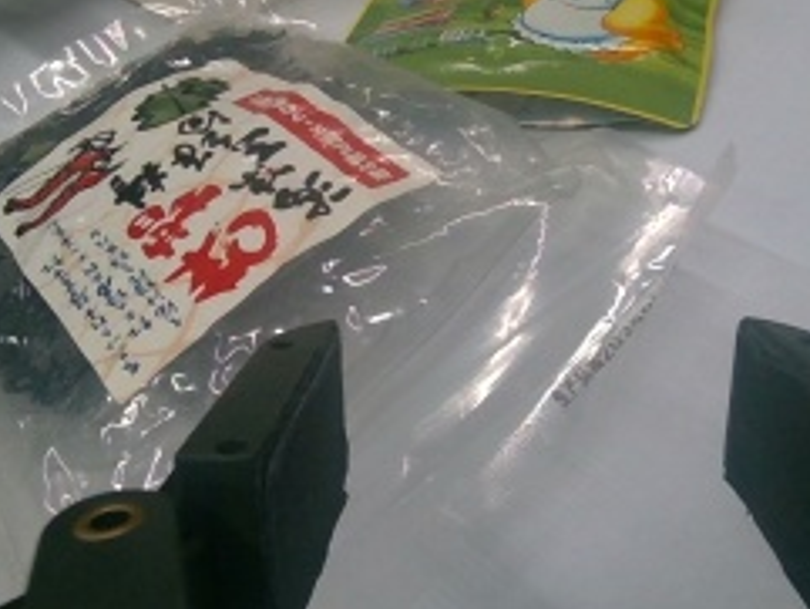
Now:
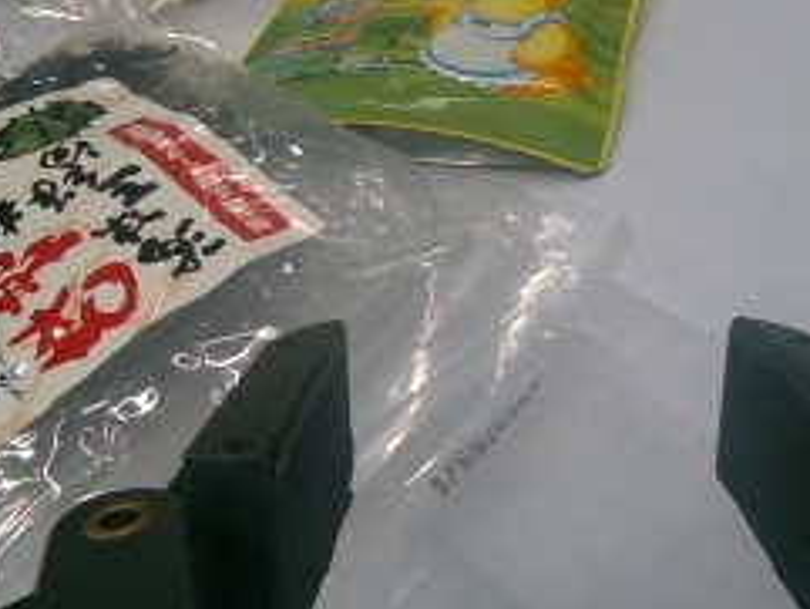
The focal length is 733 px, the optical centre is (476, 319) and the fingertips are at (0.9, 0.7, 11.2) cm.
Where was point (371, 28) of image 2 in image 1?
[466, 4]
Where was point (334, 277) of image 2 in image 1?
[454, 216]
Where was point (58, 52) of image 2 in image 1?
[181, 38]
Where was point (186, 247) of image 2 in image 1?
[316, 195]
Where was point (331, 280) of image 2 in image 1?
[451, 219]
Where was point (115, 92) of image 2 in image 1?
[236, 70]
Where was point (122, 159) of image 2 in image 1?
[251, 124]
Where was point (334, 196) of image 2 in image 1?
[447, 149]
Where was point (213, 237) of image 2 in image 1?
[339, 186]
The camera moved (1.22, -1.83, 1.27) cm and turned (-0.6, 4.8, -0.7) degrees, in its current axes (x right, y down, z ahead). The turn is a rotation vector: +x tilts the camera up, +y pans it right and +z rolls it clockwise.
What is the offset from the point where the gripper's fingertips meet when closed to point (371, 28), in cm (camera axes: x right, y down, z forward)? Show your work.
Match in image 1: (466, 4)
Lens distortion: small
Corrected for the turn = (466, 4) rotated by (0.6, -4.8, 0.7) degrees = (408, -7)
Disparity in x = 408 - 371 = 37 px
Pixels from centre = 408 - 476 = -68 px
Depth = (focal length × move right - pixels from centre × move ahead) / disparity = (733 × 1.22 - (-68) × 1.27) / 37 = (894.26 - (-86.36)) / 37 = 980.62 / 37 = 26.5 cm
Right of the camera = (x - centre x) × depth / focal length = (371 - 476) × 26.5 / 733 = -3.8 cm
Down from the camera = (y - centre y) × depth / focal length = (28 - 319) × 26.5 / 733 = -10.5 cm
From the fingertips = (right, down, depth) - fingertips = (-3.8, -10.5, 26.5) - (0.9, 0.7, 11.2) = (-4.7, -11.2, 15.3) cm
Would the fingertips close on that exact spot? no
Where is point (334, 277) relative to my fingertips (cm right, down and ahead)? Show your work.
Match in image 1: (454, 216)
Lens distortion: small
Corrected for the turn = (454, 216) rotated by (0.6, -4.8, 0.7) degrees = (393, 207)
Disparity in y = 207 - 277 = -70 px
Pixels from centre = 207 - 319 = -112 px
Depth = (focal length × move down - pixels from centre × move ahead) / disparity = (733 × (-1.83) - (-112) × 1.27) / (-70) = (-1341.39 - (-142.24)) / (-70) = -1199.15 / (-70) = 17.1 cm
Right of the camera = (x - centre x) × depth / focal length = (334 - 476) × 17.1 / 733 = -3.3 cm
Down from the camera = (y - centre y) × depth / focal length = (277 - 319) × 17.1 / 733 = -1.0 cm
From the fingertips = (right, down, depth) - fingertips = (-3.3, -1.0, 17.1) - (0.9, 0.7, 11.2) = (-4.2, -1.7, 5.9) cm
Would the fingertips close on that exact spot? no
